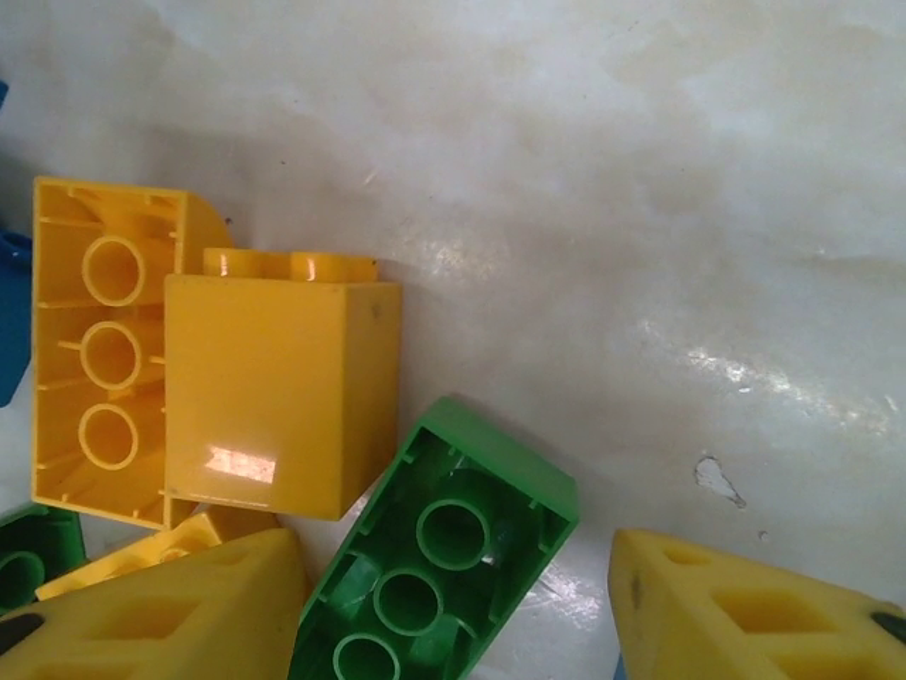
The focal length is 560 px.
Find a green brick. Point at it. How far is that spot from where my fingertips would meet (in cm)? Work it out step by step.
Where the fingertips would meet: pixel (457, 556), depth ≈ 9.3 cm
Green brick: pixel (382, 626), depth ≈ 10.2 cm
Forward = object depth - fingertip depth = 10.2 - 9.3 = 0.9 cm
Right of the fingertips ≈ -1.4 cm
Down from the fingertips ≈ 1.6 cm
Total distance = √(forward² + right² + down²) = √(0.9² + (-1.4)² + 1.6²) = 2.3 cm
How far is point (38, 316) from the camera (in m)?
0.105
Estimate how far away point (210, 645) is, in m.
0.060
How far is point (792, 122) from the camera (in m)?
0.099
